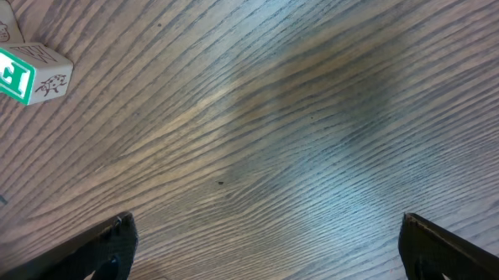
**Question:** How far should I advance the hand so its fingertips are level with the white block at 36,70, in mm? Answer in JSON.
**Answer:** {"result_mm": 99}

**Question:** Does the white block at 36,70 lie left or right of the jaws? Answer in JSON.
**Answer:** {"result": "left"}

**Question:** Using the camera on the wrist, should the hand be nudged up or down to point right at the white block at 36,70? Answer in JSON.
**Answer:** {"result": "up"}

